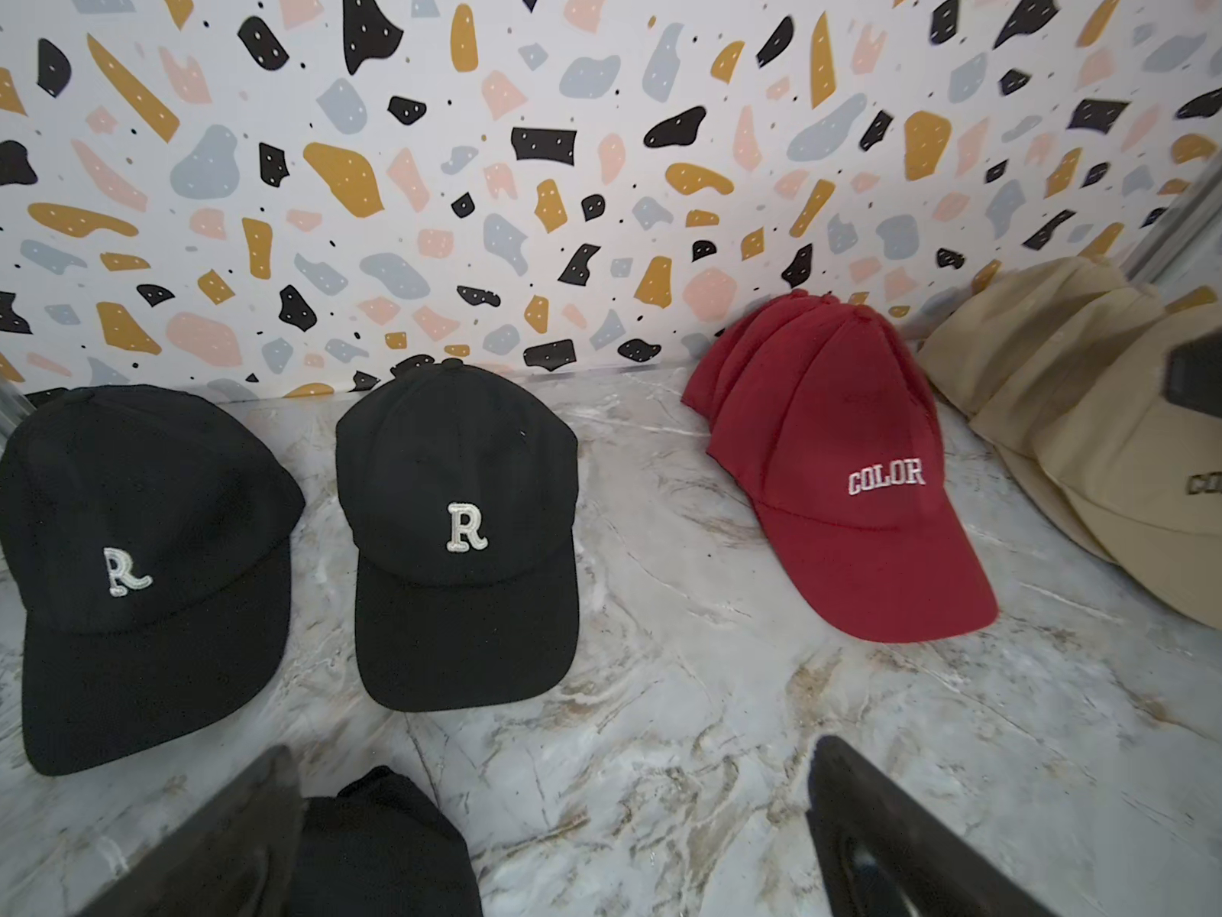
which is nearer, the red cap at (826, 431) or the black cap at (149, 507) The black cap.
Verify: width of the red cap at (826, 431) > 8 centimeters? Yes.
